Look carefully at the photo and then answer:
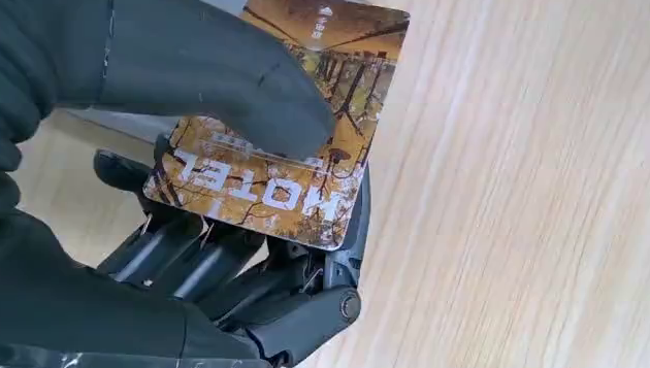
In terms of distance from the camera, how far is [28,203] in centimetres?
17.5

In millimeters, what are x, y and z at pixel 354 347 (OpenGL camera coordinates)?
(14, -81, -217)

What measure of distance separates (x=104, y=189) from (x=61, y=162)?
0.019 meters

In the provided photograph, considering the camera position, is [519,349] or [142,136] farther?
[519,349]

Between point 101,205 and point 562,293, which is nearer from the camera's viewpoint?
point 101,205

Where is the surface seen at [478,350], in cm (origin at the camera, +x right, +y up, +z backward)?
(8.4, -9.2, -24.0)

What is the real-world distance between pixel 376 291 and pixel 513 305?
0.085 meters

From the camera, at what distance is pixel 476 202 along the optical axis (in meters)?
0.234

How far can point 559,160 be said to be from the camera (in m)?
0.249

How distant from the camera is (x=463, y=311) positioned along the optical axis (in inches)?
9.26

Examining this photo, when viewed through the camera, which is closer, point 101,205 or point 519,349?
point 101,205

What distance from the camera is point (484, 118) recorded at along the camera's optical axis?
232 millimetres

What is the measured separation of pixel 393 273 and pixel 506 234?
0.069 meters

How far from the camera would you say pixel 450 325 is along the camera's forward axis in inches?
9.19

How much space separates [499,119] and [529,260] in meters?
0.081

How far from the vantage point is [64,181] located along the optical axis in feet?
0.576

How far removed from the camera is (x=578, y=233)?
25.6 cm
